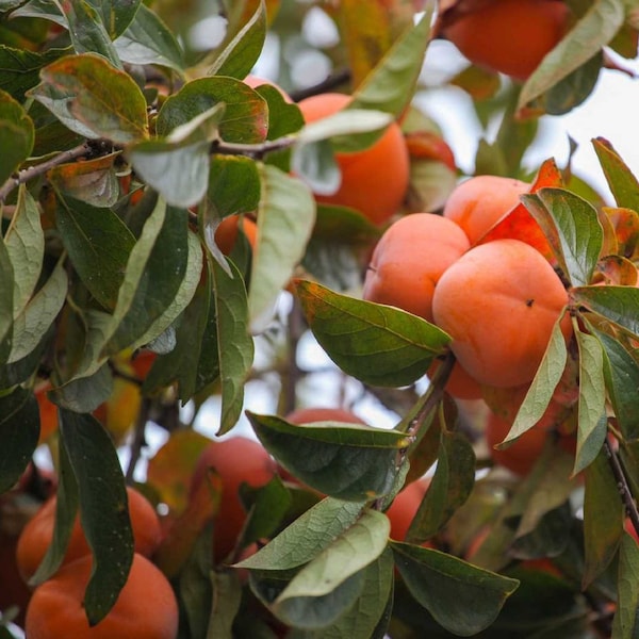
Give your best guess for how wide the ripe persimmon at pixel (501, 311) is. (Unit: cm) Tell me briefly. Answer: It's about 7.1 centimetres across.
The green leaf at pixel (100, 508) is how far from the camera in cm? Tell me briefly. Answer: It's 83.6 centimetres away.
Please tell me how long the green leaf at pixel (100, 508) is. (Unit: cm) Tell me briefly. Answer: That's around 10.0 centimetres.
